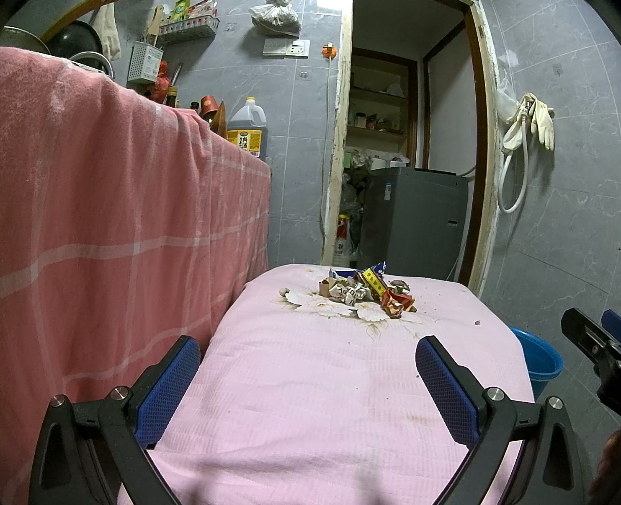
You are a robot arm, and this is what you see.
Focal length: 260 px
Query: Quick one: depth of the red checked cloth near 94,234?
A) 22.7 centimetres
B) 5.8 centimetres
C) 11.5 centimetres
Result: C) 11.5 centimetres
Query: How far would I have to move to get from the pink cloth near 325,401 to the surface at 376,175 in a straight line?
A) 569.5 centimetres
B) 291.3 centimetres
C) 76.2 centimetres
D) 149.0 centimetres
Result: D) 149.0 centimetres
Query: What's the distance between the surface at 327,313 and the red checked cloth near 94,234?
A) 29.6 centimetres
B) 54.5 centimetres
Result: A) 29.6 centimetres
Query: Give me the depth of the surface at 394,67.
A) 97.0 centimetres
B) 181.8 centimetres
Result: B) 181.8 centimetres
